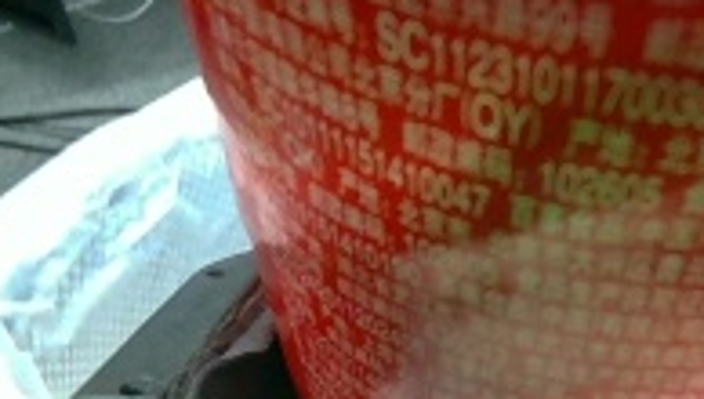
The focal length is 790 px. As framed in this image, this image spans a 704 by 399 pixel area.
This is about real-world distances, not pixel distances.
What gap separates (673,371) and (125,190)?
176 mm

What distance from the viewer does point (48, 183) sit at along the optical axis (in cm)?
20.4

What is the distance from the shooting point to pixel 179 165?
218 millimetres

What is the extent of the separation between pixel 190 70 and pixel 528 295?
1.775 metres

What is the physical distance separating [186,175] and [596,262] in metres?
0.184

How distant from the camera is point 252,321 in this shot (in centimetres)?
8.8

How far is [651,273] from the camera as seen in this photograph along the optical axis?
0.148 ft

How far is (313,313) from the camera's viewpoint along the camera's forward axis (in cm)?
6.3

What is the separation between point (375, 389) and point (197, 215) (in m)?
0.170

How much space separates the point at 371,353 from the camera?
60 mm

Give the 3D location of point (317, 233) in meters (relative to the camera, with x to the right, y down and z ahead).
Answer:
(-0.002, 0.002, 0.055)

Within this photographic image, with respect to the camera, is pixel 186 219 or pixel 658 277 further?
pixel 186 219

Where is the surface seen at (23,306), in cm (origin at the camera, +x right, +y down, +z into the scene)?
(-7.0, 2.4, 18.6)

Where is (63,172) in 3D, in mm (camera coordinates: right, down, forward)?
(-68, -6, 206)

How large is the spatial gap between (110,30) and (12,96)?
26.8 centimetres

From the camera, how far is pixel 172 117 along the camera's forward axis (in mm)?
218

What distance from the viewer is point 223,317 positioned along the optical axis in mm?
86

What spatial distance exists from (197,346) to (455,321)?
0.036 metres

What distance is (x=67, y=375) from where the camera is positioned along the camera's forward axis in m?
0.196
